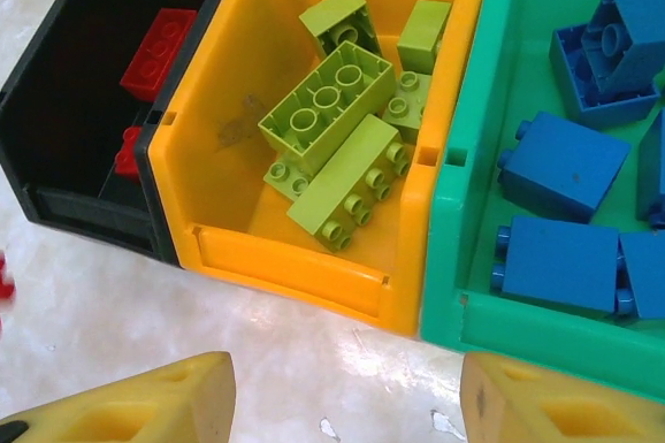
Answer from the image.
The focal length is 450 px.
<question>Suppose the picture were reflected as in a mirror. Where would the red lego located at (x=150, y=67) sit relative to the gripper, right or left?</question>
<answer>right</answer>
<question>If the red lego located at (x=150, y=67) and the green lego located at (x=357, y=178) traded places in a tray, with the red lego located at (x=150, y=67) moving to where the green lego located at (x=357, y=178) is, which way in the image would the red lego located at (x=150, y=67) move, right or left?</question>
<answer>right</answer>
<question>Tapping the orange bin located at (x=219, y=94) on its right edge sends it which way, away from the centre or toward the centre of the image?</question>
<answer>away from the centre</answer>
